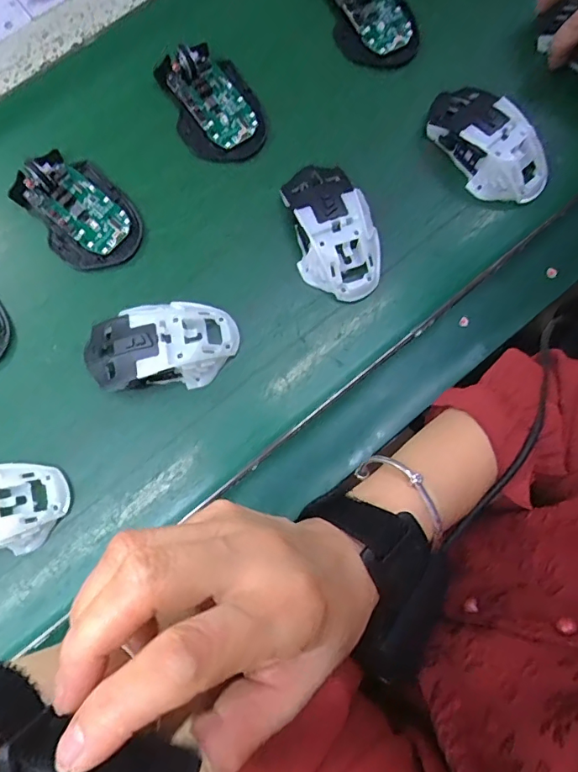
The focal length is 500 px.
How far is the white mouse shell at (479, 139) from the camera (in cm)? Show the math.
Edge pixels: (444, 92), (529, 203)
Physical span ≈ 11.8 cm
Span in the image = √((529 - 444)² + (203 - 92)²) = 140 px
Depth = focal length × physical span / span in the image = 500 × 11.8 / 140 = 42.1 cm
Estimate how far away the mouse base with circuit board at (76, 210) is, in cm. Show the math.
Edge pixels: (27, 160), (128, 261)
Physical span ≈ 11.9 cm
Span in the image = √((128 - 27)² + (261 - 160)²) = 143 px
Depth = focal length × physical span / span in the image = 500 × 11.9 / 143 = 41.6 cm
